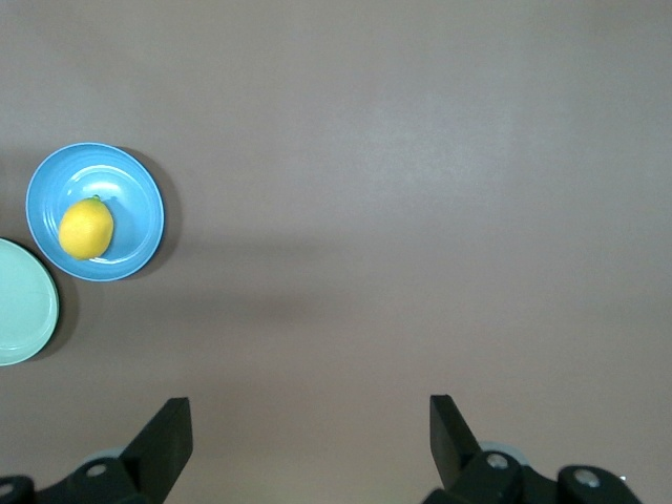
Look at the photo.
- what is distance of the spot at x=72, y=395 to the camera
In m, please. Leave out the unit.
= 0.649
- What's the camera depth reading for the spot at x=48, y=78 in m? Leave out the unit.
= 0.580
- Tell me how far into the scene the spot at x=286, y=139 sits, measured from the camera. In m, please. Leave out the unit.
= 0.585
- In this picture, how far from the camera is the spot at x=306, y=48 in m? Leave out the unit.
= 0.566
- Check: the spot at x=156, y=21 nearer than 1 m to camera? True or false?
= True.
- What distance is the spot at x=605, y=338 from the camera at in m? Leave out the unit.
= 0.614
